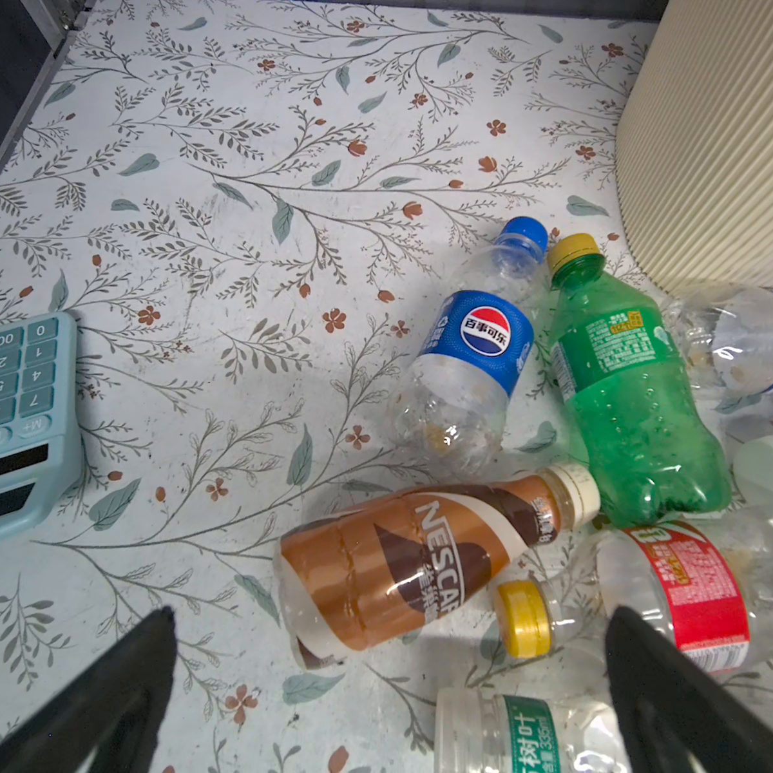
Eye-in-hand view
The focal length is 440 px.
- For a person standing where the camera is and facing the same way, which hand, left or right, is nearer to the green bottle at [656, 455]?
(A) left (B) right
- B
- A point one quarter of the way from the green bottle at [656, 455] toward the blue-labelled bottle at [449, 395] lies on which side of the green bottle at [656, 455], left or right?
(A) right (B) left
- B
